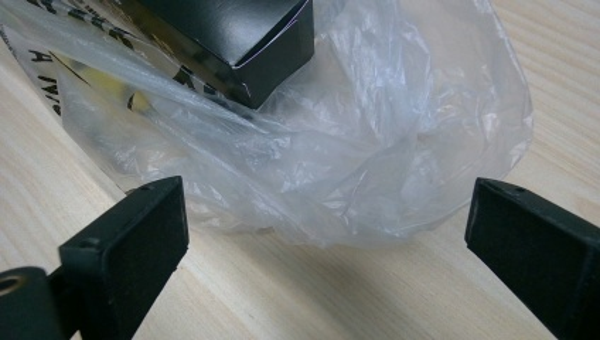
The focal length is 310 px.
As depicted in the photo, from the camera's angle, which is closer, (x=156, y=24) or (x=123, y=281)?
(x=123, y=281)

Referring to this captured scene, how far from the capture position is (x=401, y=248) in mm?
146

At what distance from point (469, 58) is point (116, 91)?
0.196 metres

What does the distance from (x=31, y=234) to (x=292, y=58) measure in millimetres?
160

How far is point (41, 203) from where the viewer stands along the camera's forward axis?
162mm

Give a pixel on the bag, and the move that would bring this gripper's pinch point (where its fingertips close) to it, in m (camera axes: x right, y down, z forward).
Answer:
(396, 128), offset (0.043, -0.029, 0.051)

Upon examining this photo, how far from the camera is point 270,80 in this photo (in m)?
0.146

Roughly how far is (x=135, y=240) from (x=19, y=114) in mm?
182

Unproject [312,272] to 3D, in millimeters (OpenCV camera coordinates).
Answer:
(6, 48, 145)

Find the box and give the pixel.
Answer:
(234, 29)

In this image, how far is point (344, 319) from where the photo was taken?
0.138 metres

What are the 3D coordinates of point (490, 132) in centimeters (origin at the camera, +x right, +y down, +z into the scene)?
(10.2, -2.0, 16.4)

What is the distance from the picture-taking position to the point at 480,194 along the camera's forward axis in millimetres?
87

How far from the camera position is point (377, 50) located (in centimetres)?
17.9

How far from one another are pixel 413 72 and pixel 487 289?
0.119m

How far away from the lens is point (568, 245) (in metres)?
0.063

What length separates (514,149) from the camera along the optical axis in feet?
0.525

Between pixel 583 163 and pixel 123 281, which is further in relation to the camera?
pixel 583 163

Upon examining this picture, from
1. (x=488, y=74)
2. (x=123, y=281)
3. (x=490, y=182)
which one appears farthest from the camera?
(x=488, y=74)
